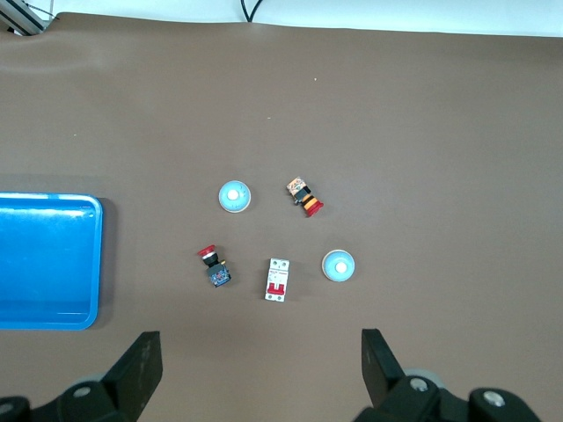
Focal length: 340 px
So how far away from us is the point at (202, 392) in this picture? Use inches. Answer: 26.4
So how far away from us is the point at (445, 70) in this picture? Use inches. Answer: 28.1
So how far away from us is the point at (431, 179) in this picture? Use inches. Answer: 27.5
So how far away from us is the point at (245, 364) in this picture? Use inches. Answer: 26.6
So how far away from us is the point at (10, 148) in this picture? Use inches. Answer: 27.5
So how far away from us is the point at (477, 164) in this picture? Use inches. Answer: 27.6
